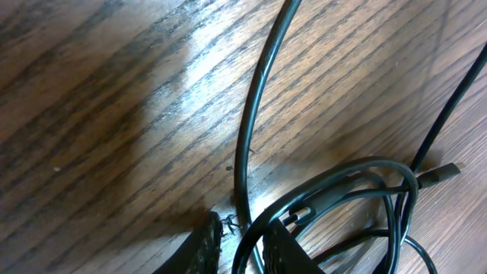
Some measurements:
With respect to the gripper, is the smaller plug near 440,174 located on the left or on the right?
I'd say right.

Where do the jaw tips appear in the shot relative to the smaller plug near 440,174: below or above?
The jaw tips appear below the smaller plug near 440,174 in the shot.

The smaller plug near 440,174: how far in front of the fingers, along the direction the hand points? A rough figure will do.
0.06 m more.

